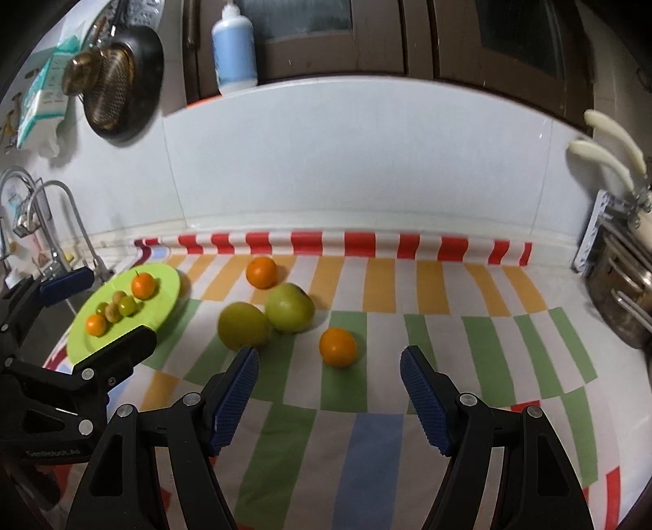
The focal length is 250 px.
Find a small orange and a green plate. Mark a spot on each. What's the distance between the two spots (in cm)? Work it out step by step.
Small orange: pixel (338, 348), depth ≈ 20.5 cm
Green plate: pixel (155, 310), depth ≈ 27.6 cm
Offset in the image plane ≈ 24.1 cm
Depth offset = 27.6 − 20.5 = 7.1 cm
Total distance = √(offset in the image plane² + depth offset²) = √(24.1² + 7.1²) = 25.1 cm
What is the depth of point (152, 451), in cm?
5.6
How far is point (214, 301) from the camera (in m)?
0.30
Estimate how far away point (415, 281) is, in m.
0.31
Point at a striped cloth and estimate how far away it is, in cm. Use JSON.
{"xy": [329, 448], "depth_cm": 15.7}
